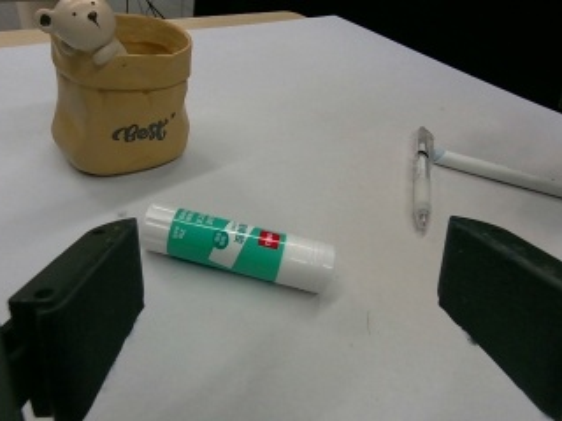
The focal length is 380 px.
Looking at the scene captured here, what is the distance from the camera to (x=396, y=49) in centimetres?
58.3

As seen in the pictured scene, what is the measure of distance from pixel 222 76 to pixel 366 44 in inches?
11.40

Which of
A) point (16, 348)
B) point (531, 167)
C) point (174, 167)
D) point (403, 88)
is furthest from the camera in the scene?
point (403, 88)

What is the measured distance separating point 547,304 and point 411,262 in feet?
0.551

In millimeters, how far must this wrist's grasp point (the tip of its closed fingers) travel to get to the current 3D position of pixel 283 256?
73

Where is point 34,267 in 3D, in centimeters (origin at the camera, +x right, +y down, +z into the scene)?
(-11.8, 2.7, 17.5)

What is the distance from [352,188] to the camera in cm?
28.0

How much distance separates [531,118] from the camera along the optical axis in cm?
46.5

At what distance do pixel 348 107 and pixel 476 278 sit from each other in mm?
324

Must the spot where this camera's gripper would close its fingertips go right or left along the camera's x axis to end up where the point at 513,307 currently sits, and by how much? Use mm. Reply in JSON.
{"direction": "right", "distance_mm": 42}

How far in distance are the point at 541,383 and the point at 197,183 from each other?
210 millimetres

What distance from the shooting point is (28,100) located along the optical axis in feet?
0.918

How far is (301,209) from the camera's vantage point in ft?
0.820

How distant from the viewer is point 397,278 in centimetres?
22.3

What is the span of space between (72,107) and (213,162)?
3.76 inches

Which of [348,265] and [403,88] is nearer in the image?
[348,265]

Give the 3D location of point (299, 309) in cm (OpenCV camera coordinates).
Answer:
(0.9, 5.0, 19.2)

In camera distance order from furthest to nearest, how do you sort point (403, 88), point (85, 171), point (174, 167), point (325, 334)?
point (403, 88), point (174, 167), point (85, 171), point (325, 334)

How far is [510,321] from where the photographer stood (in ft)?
0.258

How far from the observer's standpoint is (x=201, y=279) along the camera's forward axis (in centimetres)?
19.2

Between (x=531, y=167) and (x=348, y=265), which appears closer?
(x=348, y=265)

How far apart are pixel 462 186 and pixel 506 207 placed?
3.5 centimetres

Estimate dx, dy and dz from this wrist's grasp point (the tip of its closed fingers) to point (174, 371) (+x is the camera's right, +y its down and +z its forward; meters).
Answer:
(-0.048, 0.059, 0.040)

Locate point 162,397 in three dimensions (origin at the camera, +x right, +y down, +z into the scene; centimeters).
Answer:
(-4.6, 7.3, 14.6)

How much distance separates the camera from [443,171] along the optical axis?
12.89 inches

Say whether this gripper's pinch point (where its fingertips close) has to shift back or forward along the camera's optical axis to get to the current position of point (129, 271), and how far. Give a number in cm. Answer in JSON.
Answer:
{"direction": "back", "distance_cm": 3.0}

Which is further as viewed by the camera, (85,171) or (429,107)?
(429,107)
